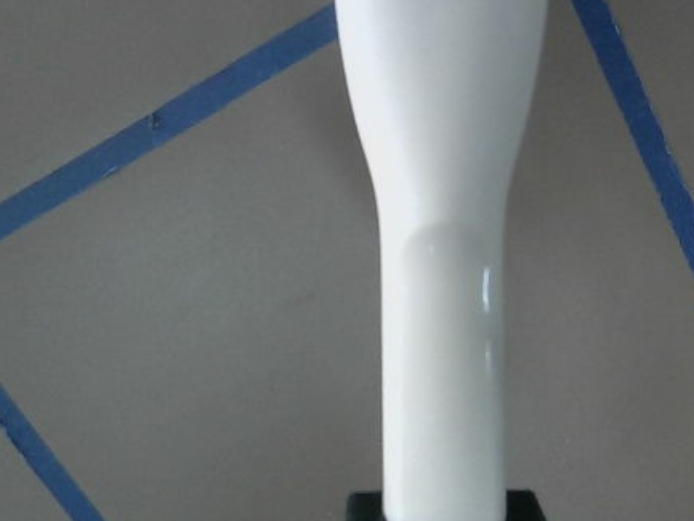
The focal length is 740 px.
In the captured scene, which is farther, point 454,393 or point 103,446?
point 103,446

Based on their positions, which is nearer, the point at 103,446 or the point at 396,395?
the point at 396,395

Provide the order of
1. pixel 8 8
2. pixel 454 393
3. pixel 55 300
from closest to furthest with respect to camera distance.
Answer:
pixel 454 393, pixel 8 8, pixel 55 300

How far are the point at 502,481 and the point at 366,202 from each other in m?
0.120

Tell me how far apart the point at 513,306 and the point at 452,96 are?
121 millimetres

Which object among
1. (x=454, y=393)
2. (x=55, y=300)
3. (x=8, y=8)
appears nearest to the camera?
(x=454, y=393)

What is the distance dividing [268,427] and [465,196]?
0.481 ft

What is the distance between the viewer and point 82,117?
0.239 m

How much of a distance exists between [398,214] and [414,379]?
0.114ft

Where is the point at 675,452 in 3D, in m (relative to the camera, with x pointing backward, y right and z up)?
(-0.270, 0.123, -0.072)

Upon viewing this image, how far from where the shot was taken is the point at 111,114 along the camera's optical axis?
23.9cm

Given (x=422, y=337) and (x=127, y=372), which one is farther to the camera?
(x=127, y=372)

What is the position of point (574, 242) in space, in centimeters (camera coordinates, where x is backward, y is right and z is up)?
(-25.0, 7.8, 0.6)

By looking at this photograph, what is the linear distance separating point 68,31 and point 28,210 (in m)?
0.059

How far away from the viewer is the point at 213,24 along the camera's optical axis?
23.2 centimetres

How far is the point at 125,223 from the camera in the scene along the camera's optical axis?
0.813 ft

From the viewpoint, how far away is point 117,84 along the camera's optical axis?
23.6cm

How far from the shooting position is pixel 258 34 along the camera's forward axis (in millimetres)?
233

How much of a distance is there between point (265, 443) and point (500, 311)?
0.464 feet

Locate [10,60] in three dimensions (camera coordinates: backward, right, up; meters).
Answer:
(-0.234, -0.103, 0.061)

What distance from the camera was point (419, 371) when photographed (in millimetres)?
149

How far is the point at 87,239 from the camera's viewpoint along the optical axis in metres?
0.249

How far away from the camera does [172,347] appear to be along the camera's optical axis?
0.851 feet
